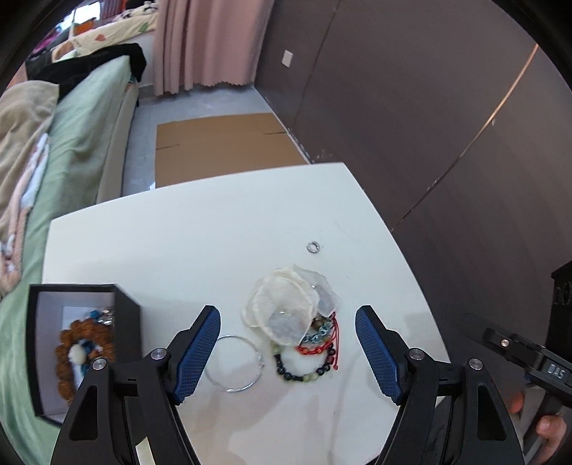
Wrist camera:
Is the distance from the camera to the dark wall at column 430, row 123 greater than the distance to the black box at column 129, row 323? Yes
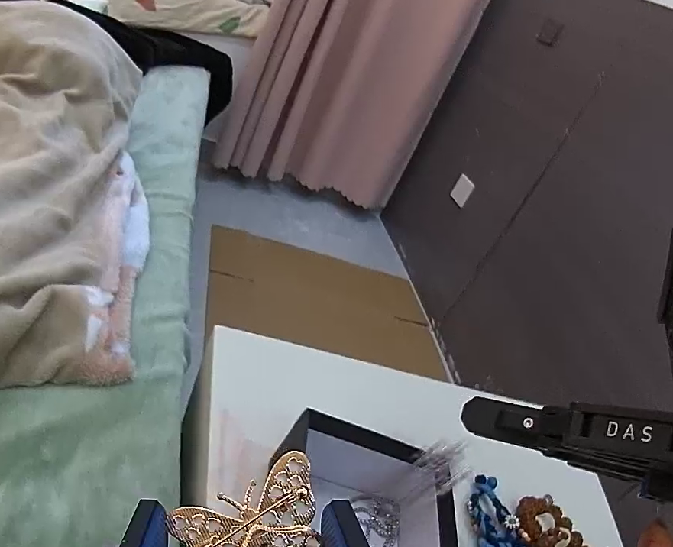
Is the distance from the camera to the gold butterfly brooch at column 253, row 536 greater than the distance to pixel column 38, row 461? No
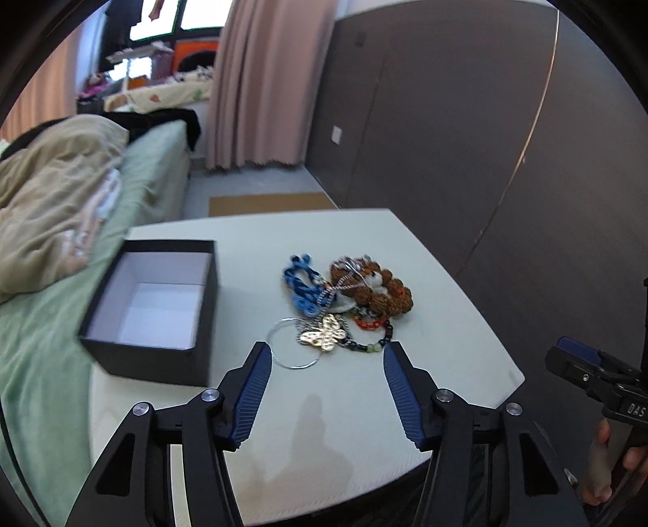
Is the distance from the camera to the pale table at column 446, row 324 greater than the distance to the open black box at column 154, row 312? Yes
